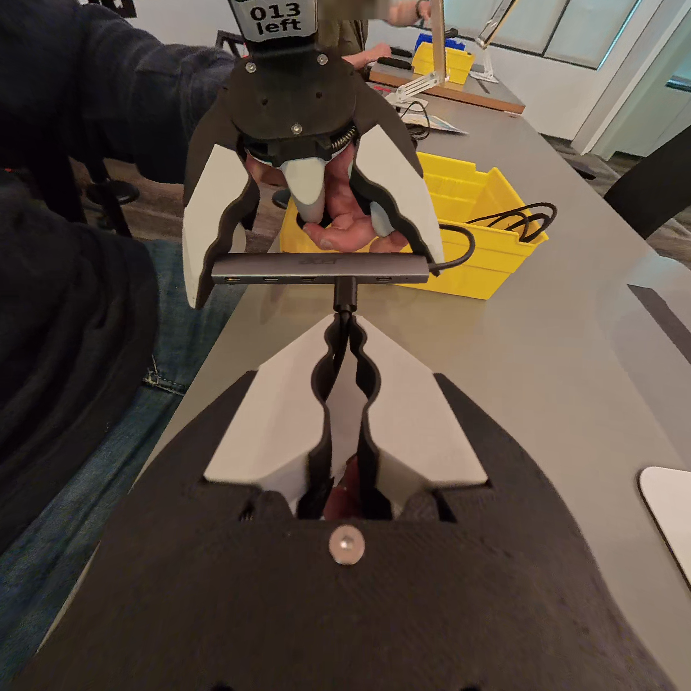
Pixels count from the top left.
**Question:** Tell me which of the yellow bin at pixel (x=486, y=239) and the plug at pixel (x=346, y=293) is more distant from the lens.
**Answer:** It would be the yellow bin.

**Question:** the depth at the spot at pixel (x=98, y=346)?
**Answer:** The camera is 24.6 cm from the spot at pixel (x=98, y=346).

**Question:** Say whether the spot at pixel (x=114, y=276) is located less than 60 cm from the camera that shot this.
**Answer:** yes

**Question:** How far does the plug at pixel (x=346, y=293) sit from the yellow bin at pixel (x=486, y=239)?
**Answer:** approx 24.4 cm

